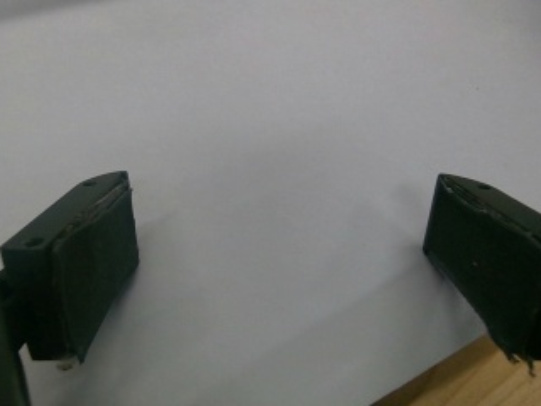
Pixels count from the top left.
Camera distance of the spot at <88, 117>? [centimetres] about 12.7 centimetres
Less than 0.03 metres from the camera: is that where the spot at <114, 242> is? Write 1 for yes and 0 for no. 0
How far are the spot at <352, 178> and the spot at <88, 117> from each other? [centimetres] about 9.3 centimetres
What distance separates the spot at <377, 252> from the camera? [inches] about 4.1 inches
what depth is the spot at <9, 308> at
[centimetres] about 5.5 centimetres
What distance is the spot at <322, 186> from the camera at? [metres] about 0.115 metres
